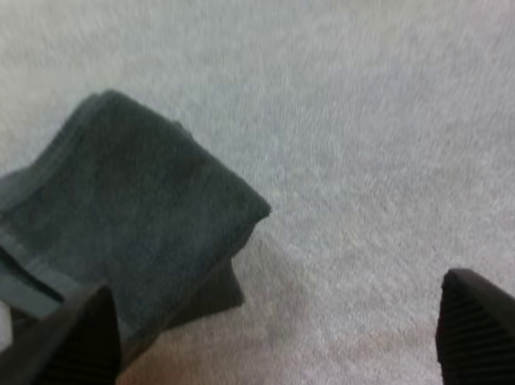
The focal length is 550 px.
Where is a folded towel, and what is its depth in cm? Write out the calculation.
Pixel: (117, 214)
Edge pixels: (31, 314), (189, 134)
Size in pixels = sqrt((189 - 31)^2 + (314 - 134)^2) = 240 px
Real size ≈ 14.8 cm
Distance from the camera = focal length * real size / size in pixels = 550 * 14.8 / 240 = 33.9 cm
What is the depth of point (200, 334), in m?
0.36
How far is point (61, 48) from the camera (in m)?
0.45
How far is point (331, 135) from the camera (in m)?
0.41
